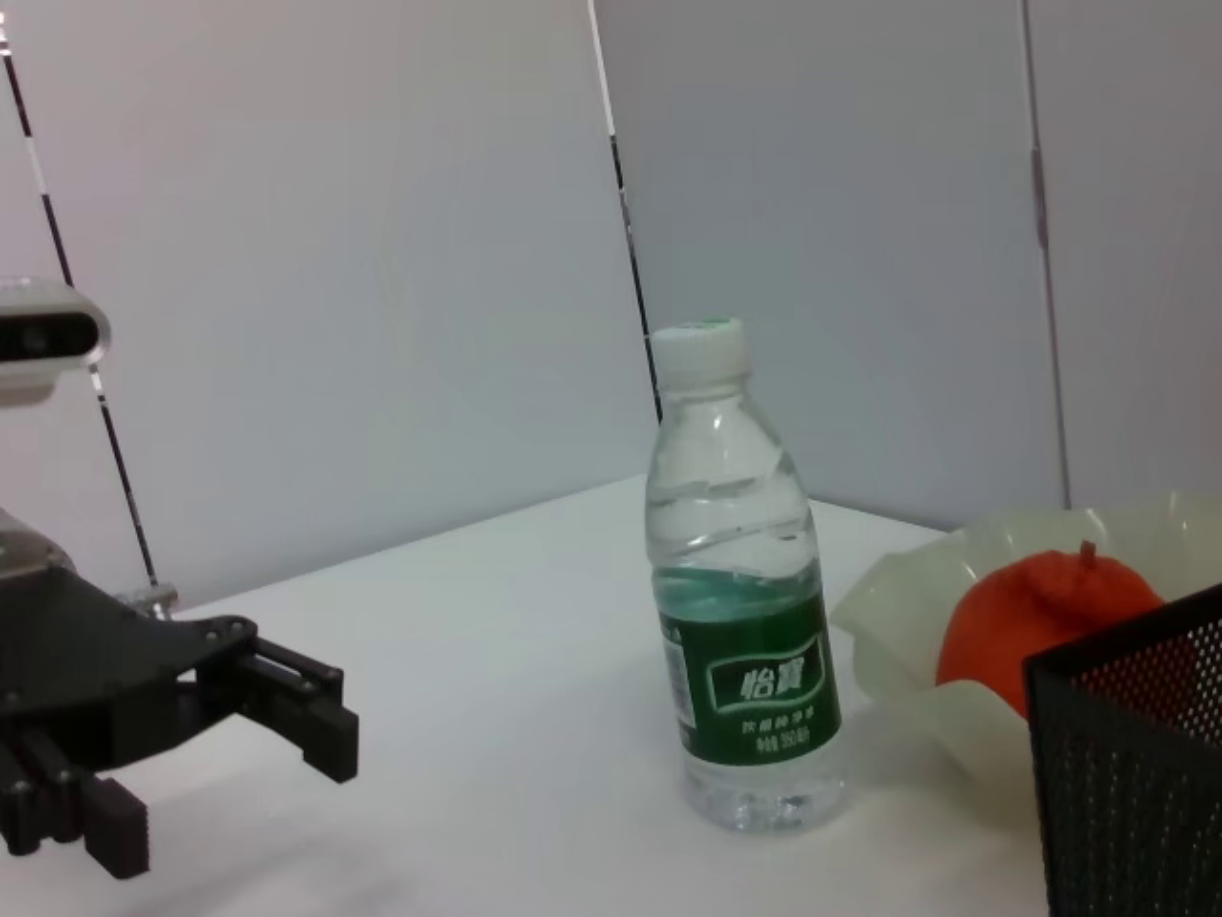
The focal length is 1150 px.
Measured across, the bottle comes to 58 mm.
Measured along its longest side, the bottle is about 176 mm.
